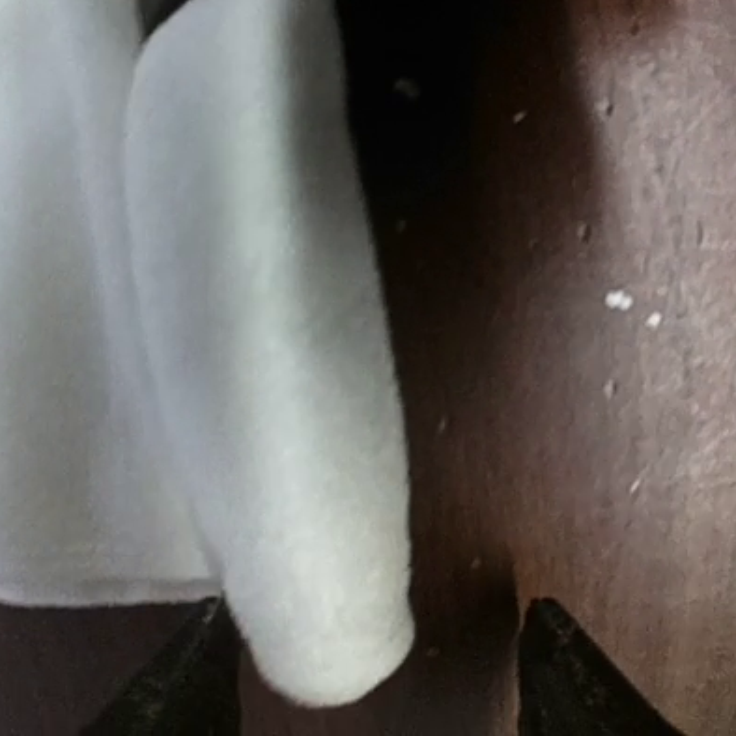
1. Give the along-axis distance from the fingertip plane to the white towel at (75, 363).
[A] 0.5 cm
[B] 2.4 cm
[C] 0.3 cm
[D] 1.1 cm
[B] 2.4 cm
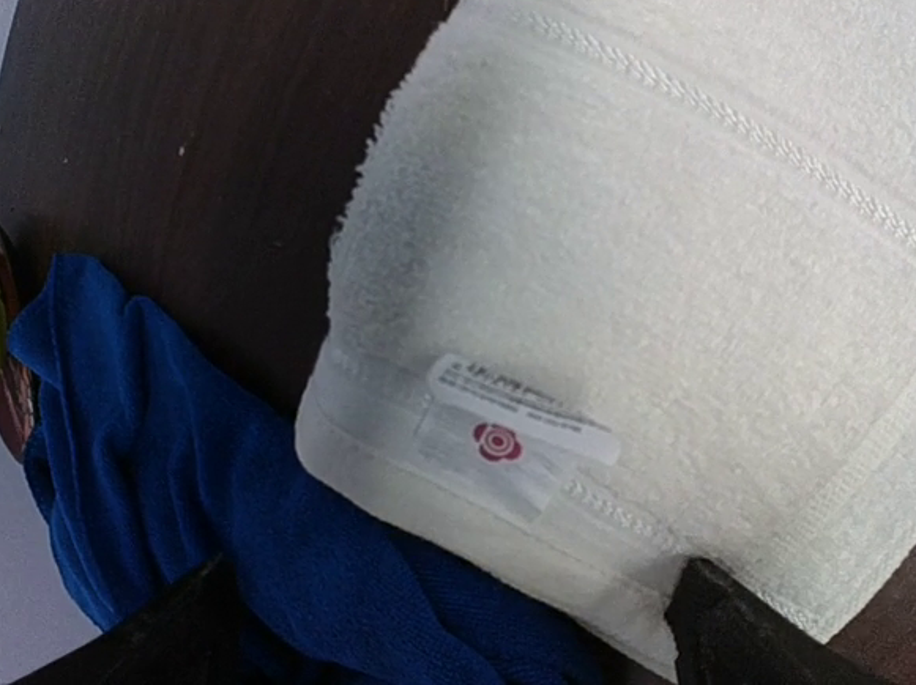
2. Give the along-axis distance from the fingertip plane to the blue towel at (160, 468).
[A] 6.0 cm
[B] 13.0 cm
[A] 6.0 cm
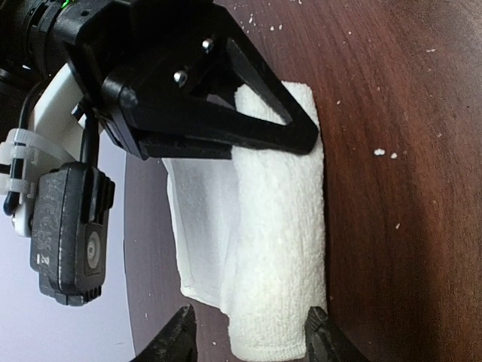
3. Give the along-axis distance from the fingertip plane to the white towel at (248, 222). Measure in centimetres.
2.5 cm.
